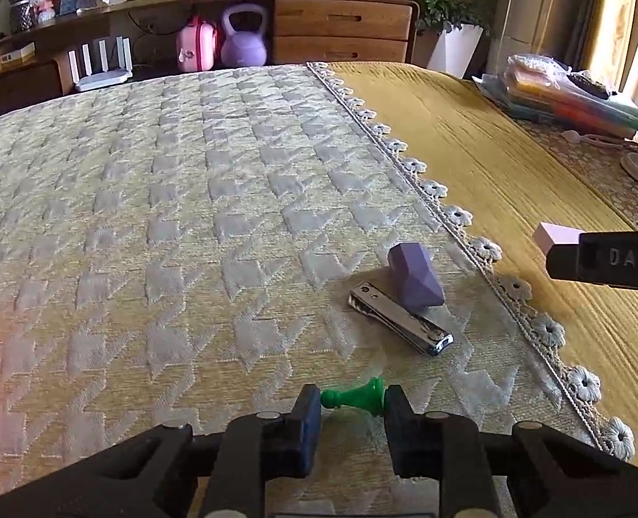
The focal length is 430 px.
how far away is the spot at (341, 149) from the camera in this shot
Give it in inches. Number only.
13.4
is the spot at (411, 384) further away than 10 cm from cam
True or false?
true
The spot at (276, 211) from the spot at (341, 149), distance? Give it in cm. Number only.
10.1
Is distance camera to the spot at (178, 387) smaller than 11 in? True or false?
true
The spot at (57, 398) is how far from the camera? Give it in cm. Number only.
16.2
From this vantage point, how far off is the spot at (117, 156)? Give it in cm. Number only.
32.7
